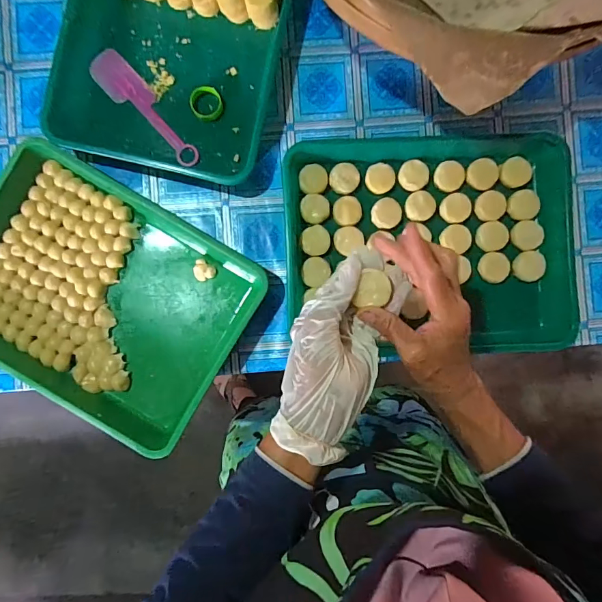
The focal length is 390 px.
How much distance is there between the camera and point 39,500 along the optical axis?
1263 mm

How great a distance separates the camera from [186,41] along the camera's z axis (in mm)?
534

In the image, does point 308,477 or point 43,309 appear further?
point 43,309

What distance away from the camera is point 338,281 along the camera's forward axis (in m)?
0.36

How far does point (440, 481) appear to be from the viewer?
41.7 centimetres

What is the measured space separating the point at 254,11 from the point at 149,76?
16.4 centimetres

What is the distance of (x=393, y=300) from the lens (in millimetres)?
372

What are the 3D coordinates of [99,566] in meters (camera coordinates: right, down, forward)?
(-0.637, 0.837, 1.240)

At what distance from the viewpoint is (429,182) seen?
1.730 feet

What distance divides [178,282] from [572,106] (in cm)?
59.0

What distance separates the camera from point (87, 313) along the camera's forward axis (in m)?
0.52

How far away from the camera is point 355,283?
0.36 m

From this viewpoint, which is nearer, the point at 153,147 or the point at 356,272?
the point at 356,272

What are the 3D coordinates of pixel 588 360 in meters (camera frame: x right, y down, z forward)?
(0.910, 0.187, 1.245)

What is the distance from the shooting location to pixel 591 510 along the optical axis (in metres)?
1.26

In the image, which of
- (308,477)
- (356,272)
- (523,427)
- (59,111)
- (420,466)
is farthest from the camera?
(523,427)

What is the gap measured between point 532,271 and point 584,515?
120.3 centimetres

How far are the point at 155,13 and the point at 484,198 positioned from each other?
1.668 ft

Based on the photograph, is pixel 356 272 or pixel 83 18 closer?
pixel 356 272

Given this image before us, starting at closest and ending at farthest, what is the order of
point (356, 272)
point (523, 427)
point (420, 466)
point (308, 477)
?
point (308, 477) < point (356, 272) < point (420, 466) < point (523, 427)

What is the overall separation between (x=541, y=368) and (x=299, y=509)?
1.22 metres

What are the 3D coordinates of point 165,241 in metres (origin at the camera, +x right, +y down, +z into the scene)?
(-0.182, -0.079, 0.527)
